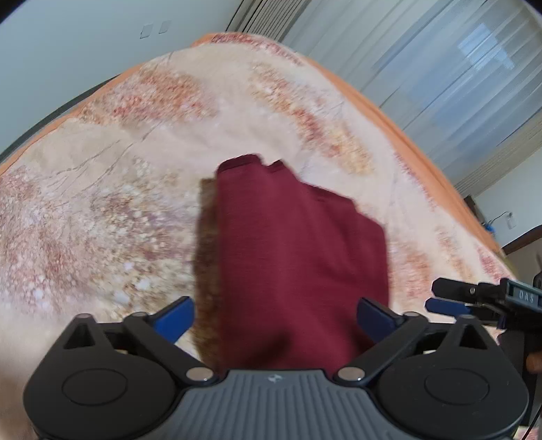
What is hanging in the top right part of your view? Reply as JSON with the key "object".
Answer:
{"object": "curtain"}
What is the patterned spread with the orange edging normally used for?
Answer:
It is normally used to cover a bed.
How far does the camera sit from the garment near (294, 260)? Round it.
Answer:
20 centimeters.
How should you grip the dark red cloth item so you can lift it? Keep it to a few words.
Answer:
Pinch a fold gently and lift.
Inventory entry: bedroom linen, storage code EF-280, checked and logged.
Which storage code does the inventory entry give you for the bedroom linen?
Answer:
The storage code for the bedroom linen is EF-280.
